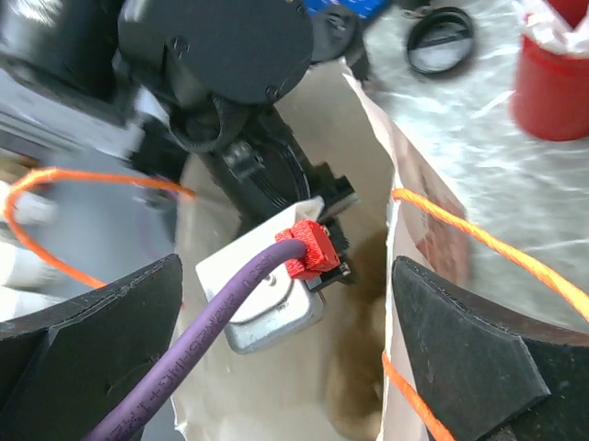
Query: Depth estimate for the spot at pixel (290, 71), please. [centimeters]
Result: 14.5 cm
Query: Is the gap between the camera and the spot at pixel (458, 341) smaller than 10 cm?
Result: yes
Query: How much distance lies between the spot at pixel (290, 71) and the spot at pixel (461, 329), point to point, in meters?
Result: 0.112 m
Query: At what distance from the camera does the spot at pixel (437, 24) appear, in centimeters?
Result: 50.0 cm
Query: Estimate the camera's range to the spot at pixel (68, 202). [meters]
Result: 0.808 m
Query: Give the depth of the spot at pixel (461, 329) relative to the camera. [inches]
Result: 3.4 in
